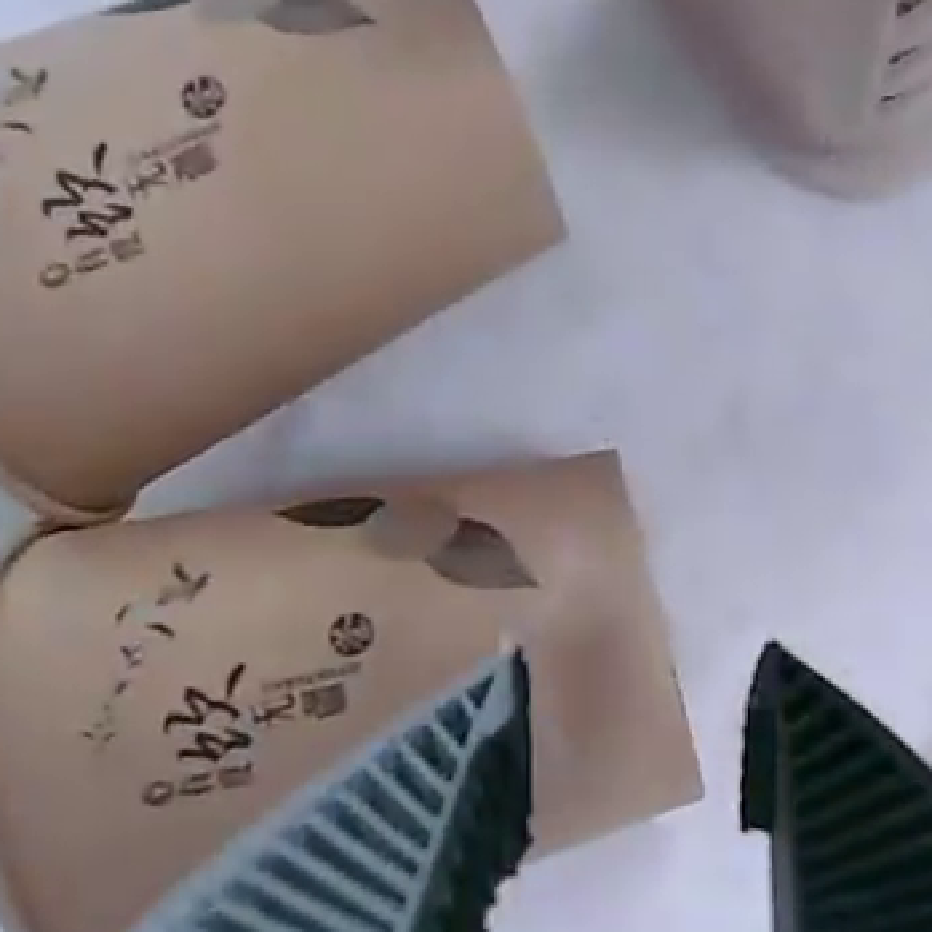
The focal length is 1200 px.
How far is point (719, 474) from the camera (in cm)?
20.2
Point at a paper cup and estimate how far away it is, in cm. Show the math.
Pixel: (124, 225)
Edges: (108, 12), (273, 406)
Size in pixels = √((273 - 108)² + (406 - 12)²) = 427 px
True size ≈ 5.7 cm
Distance from the camera = focal length × true size / size in pixels = 1200 × 5.7 / 427 = 16.0 cm
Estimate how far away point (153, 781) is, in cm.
15.6
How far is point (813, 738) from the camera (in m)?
0.117
